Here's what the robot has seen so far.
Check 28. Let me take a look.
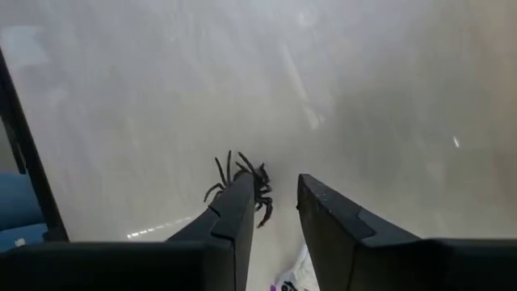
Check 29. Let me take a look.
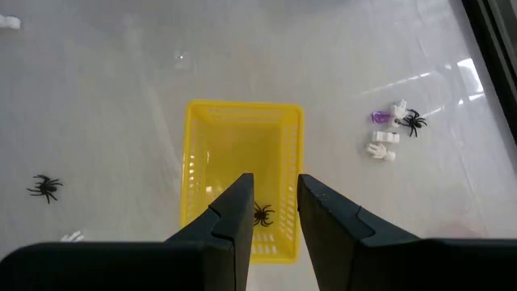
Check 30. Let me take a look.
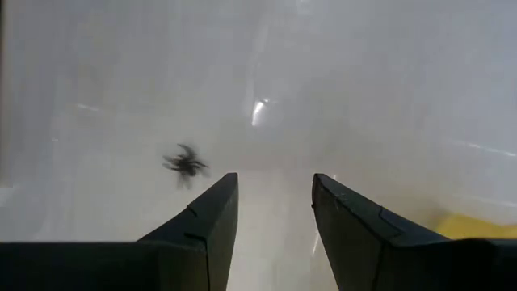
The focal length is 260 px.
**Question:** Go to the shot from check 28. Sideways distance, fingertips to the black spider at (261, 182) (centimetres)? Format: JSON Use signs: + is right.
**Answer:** {"right_cm": -0.8}

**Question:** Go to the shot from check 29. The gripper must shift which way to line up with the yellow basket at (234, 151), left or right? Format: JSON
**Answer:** {"value": "left"}

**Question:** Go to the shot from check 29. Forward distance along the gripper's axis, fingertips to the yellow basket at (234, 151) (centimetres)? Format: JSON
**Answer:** {"value_cm": 18.4}

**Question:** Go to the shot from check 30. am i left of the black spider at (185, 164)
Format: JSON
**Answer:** {"value": false}

